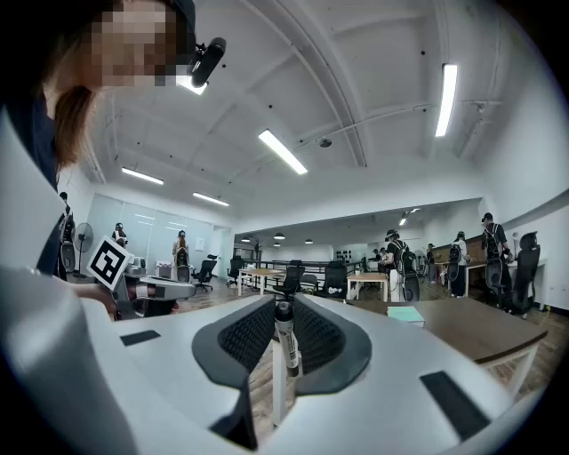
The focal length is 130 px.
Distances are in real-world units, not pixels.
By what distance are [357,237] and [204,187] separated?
21.017 ft

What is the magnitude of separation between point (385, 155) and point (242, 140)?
11.163 ft

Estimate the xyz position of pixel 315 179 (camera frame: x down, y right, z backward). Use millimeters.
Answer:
(-1405, 851, -3740)

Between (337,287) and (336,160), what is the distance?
3022 millimetres

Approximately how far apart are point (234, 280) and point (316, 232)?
3921mm

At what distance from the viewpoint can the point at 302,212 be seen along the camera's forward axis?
3.82 m

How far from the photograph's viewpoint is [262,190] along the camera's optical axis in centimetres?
505.9

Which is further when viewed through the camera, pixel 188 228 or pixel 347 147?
pixel 188 228

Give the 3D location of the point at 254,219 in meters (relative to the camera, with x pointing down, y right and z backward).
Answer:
(-0.318, -1.197, -5.088)

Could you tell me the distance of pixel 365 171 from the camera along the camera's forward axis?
2.90 m

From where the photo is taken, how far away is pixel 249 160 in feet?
11.22

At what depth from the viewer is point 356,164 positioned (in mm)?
2933

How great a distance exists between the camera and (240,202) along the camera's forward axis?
5.91 m

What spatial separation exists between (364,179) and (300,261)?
263.6 cm

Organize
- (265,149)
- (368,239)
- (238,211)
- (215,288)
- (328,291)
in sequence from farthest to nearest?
1. (238,211)
2. (368,239)
3. (215,288)
4. (265,149)
5. (328,291)

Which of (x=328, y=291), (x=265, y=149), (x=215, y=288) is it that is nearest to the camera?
(x=328, y=291)

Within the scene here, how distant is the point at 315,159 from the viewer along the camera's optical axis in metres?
3.20

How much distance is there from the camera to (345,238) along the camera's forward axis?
517.6cm

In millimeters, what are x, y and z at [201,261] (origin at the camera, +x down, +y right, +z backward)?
(1219, -3070, -4357)

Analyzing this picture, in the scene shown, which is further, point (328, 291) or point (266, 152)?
point (266, 152)

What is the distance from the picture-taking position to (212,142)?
2.71 meters

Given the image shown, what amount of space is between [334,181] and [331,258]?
9.476 ft

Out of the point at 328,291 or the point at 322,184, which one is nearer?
the point at 328,291
